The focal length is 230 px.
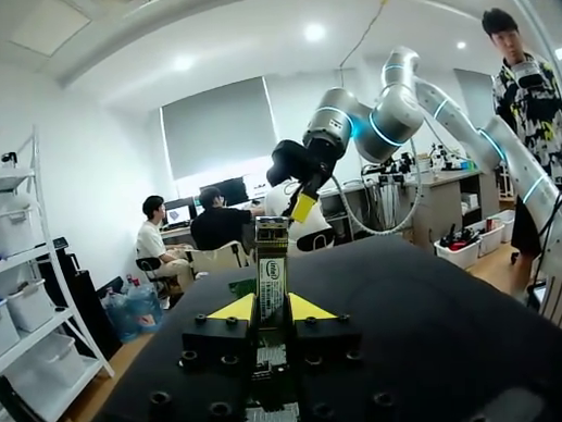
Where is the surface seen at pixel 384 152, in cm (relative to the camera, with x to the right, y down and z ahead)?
(22.6, -12.6, 45.3)

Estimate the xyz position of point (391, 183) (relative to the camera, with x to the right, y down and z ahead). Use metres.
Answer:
(1.178, -0.291, 2.218)

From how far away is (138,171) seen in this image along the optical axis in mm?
2819

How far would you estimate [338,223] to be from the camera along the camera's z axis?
2918 millimetres

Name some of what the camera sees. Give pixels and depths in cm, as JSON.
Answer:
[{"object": "small optical module", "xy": [271, 273], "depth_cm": 11.4}]

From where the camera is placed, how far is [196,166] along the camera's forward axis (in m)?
3.12

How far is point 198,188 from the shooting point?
316.8cm

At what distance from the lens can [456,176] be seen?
5.288 ft

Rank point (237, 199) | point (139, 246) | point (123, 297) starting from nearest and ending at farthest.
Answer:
1. point (123, 297)
2. point (139, 246)
3. point (237, 199)

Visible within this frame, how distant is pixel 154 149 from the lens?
3128 mm

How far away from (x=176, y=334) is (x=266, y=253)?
42.5cm

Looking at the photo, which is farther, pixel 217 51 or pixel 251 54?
pixel 251 54

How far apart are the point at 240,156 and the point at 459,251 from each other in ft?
9.21

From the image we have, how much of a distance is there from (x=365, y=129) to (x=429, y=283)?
1.136 ft

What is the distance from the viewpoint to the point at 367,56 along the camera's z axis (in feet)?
8.57

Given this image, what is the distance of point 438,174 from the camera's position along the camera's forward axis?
6.466 ft

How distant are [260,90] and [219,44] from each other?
114.7cm

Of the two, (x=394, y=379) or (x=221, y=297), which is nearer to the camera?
(x=394, y=379)
